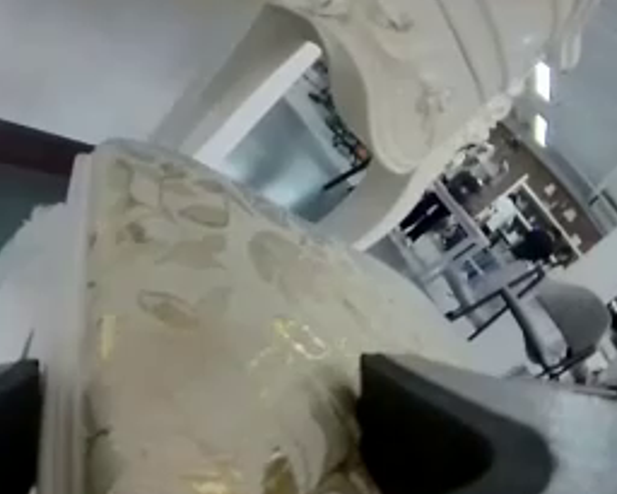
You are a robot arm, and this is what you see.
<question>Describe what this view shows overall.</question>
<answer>The view is tilted, with a pale, shiny surface patterned with leaf-like shapes close up between two dark gripper tips. Behind it is a cream piece with a curved edge and raised ornament, which looks like carved furniture. Further back is a room with a grey chair, some people and bright ceiling lights.</answer>
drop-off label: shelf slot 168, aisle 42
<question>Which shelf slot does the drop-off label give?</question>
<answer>The label gives shelf slot 168.</answer>
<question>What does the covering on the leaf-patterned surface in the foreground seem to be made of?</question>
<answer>It seems to be fabric under a clear, glossy plastic layer.</answer>
<question>does the cushion near (201,483) sit closer to the lens than the point at (75,109) does
Write 1 for yes and 0 for no.</question>
<answer>1</answer>
